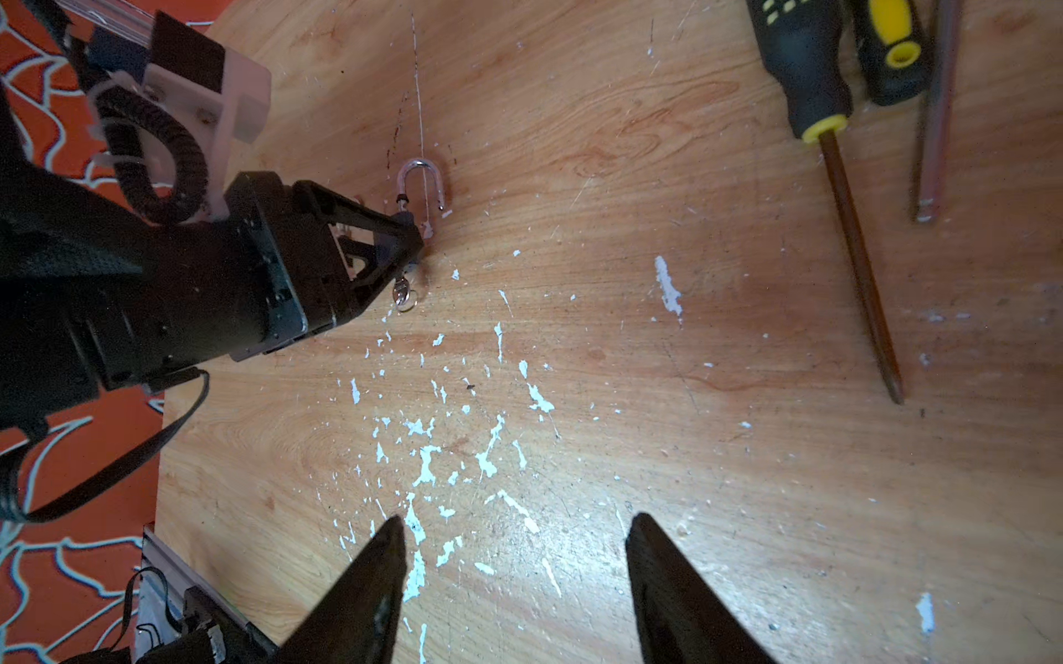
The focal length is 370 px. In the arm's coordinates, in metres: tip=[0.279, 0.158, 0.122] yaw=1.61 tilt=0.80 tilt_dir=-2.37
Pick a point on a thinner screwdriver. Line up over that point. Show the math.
Thinner screwdriver: at (795, 26)
Where the gripper would land: (640, 449)
Offset right in the image ≈ 0.070 m
Offset up in the image ≈ 0.159 m
Image right, in the arm's axes = (cos(yaw), sin(yaw)) = (cos(1.61), sin(1.61)) = (-0.039, 0.999)
Image up, in the arm's axes = (-sin(yaw), cos(yaw)) = (-0.999, -0.039)
Move = offset right × image right + offset up × image up = 0.070 × (-0.039, 0.999) + 0.159 × (-0.999, -0.039) = (-0.162, 0.064) m
New position = tip + move = (0.279, 0.158) + (-0.162, 0.064) = (0.117, 0.222) m
Distance to move = √((-0.162)² + 0.064²) = 0.174 m
Lined up already (within 0.02 m)? 0.174 ≥ 0.02, so no
